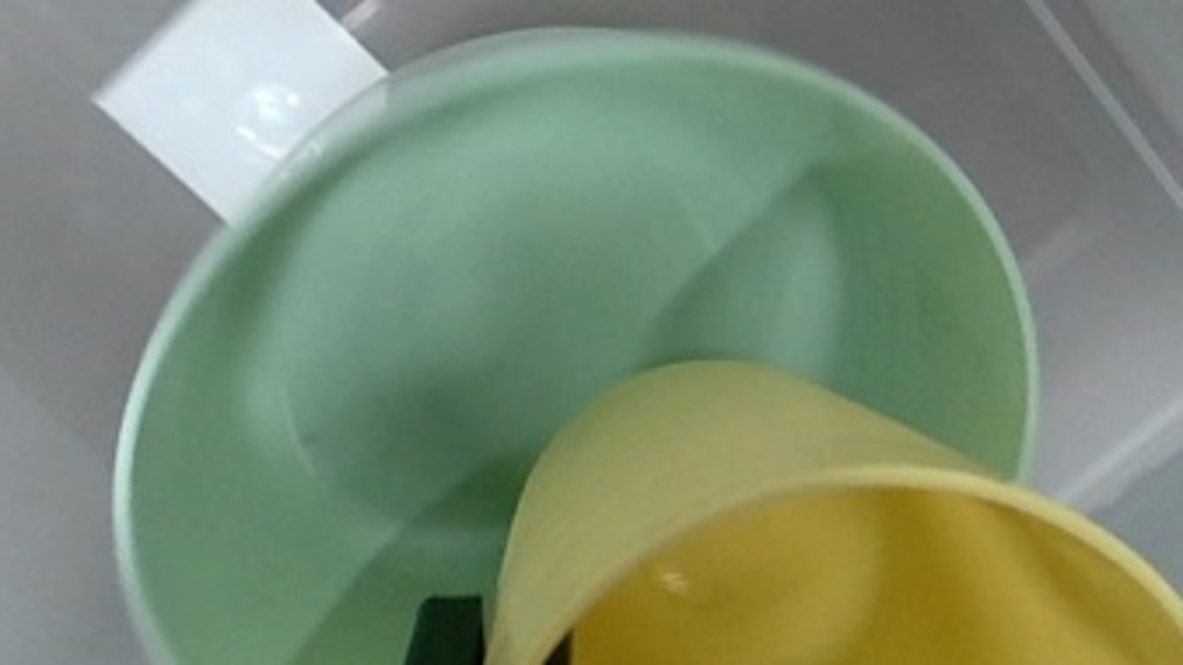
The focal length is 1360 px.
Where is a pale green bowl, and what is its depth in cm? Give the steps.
Position in the image: (547, 218)
Opposite edges: (118, 503), (959, 174)
Size in pixels = sqrt((959 - 118)**2 + (503 - 174)**2) = 903 px
Actual size ~ 12.1 cm
Distance from the camera = focal length * actual size / size in pixels = 1360 * 12.1 / 903 = 18.2 cm
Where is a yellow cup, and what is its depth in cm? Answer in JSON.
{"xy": [803, 596], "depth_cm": 19.7}
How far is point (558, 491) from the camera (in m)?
0.168
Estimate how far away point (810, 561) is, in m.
0.196
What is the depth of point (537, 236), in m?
0.195
